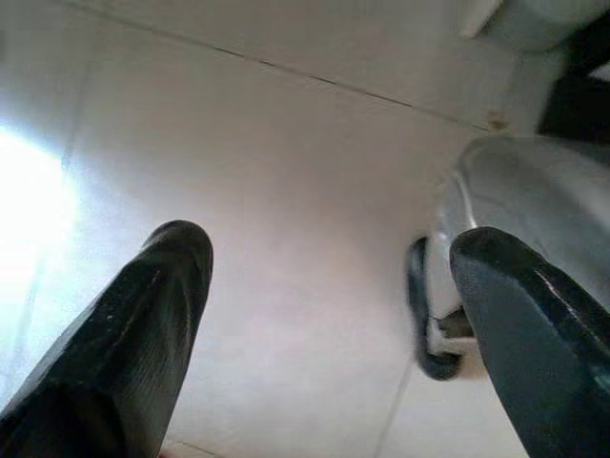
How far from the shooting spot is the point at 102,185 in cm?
54.2

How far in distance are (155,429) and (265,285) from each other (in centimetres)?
46.7

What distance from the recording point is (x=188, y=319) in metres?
0.083

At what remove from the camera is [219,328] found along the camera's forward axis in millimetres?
543

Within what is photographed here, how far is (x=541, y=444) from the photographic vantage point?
7.1 centimetres

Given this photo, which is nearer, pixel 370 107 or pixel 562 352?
pixel 562 352

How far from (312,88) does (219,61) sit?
5.08 inches

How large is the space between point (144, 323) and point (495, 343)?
72 mm

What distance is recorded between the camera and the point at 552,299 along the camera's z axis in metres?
0.066

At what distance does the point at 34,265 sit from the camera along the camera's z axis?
561 mm

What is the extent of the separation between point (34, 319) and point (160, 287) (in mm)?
639

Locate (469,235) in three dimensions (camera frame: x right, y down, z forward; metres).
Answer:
(0.041, 0.002, 0.096)

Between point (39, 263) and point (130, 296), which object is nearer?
point (130, 296)

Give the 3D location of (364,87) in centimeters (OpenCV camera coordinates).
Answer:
(7.3, -18.0, 49.6)

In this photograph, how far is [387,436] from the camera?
0.522 meters

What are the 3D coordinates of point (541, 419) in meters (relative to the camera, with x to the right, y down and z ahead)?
(0.043, 0.036, 0.070)

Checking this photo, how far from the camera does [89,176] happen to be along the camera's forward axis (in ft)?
1.782

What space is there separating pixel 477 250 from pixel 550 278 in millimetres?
19

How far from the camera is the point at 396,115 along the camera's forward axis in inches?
19.45

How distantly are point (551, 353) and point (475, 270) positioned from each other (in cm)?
2.6
